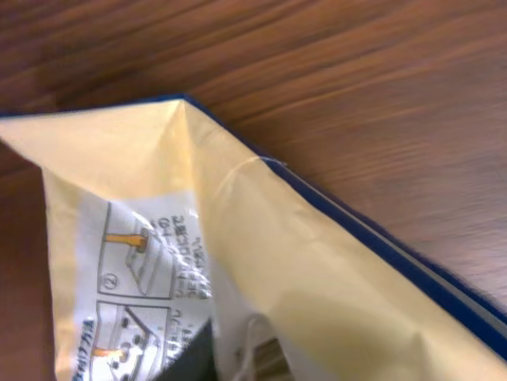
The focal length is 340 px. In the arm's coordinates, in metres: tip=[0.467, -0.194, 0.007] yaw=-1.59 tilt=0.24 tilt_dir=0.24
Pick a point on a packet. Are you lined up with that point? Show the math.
Packet: pixel (198, 237)
Going straight down, the gripper lands at: (292, 292)
Offset right in the image: about -0.026 m
Offset up in the image: about 0.019 m
Image right, in the arm's axes = (cos(yaw), sin(yaw)) = (cos(-1.59), sin(-1.59)) = (-0.019, -1.000)
Image up, in the arm's axes = (-sin(yaw), cos(yaw)) = (1.000, -0.019)
Move = offset right * image right + offset up * image up = -0.026 * (-0.019, -1.000) + 0.019 * (1.000, -0.019) = (0.019, 0.026) m
Goal = tip + move = (0.467, -0.194) + (0.019, 0.026) = (0.486, -0.168) m
Length of the move = sqrt(0.019^2 + 0.026^2) = 0.032 m
Lined up (within 0.02 m)? 0.032 >= 0.02, so no
